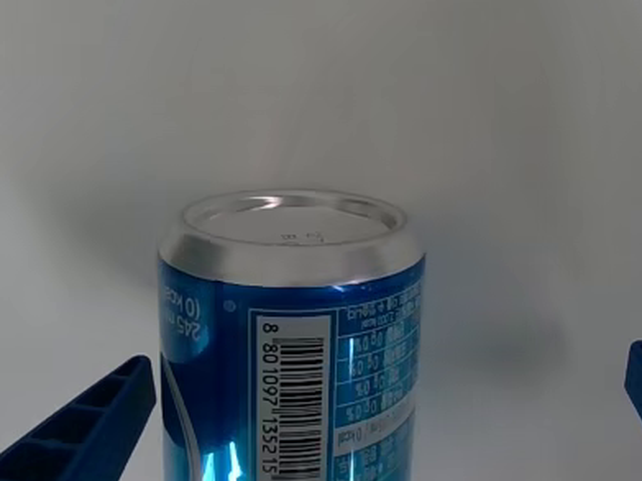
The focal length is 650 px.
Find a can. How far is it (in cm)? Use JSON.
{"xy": [291, 361], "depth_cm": 10.8}
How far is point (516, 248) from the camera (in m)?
0.151
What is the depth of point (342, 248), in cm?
11.5
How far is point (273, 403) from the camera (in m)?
0.109
